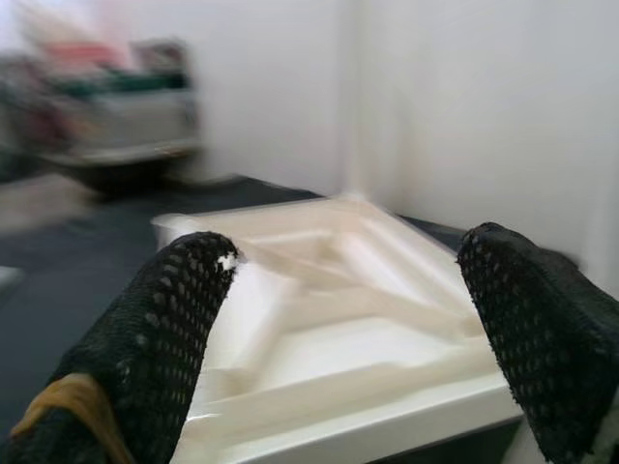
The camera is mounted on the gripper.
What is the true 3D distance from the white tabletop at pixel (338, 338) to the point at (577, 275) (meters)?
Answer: roughly 0.353 m
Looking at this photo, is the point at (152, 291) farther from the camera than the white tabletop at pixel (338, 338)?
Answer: no
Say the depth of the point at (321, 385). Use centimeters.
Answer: roughly 30.7 cm
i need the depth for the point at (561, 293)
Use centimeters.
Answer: roughly 6.7 cm
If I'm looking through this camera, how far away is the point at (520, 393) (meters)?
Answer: roughly 0.075 m
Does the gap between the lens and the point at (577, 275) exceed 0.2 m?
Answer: no
